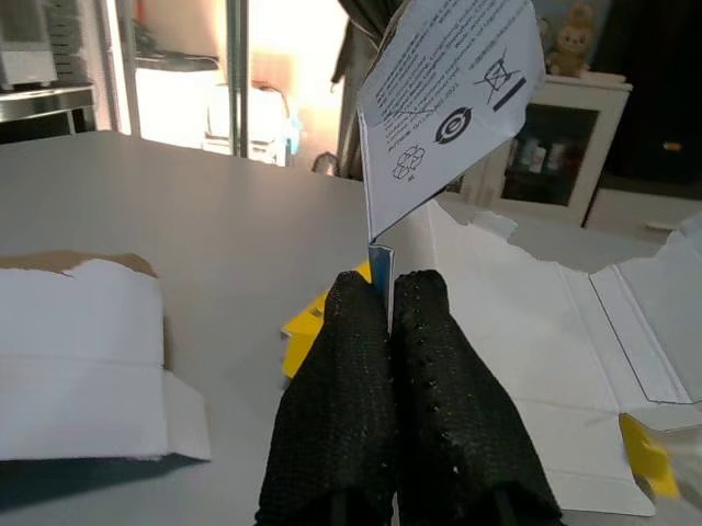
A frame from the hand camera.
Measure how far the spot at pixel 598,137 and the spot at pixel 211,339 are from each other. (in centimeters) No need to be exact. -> 106
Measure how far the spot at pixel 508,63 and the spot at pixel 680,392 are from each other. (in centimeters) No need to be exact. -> 15
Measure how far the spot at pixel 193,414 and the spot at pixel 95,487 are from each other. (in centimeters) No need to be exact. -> 5
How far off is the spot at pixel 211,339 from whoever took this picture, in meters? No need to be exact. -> 0.30
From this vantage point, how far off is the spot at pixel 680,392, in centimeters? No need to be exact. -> 17
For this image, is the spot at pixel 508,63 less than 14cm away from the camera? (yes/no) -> Yes
